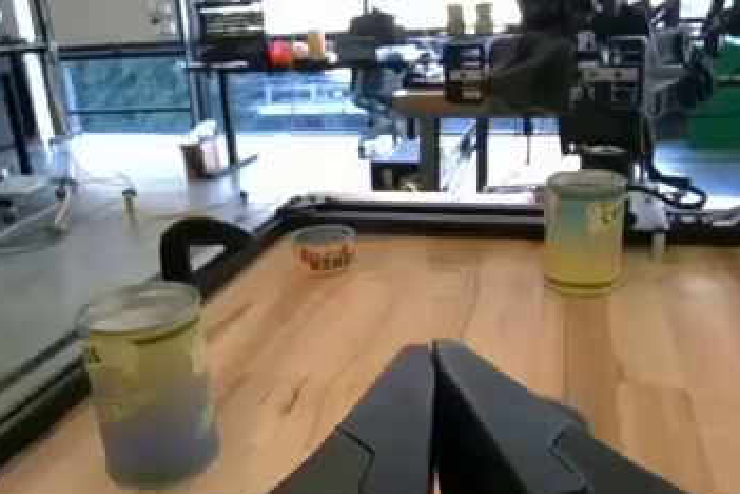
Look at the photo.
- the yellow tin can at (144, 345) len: 0.113 meters
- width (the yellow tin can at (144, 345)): 0.062 meters
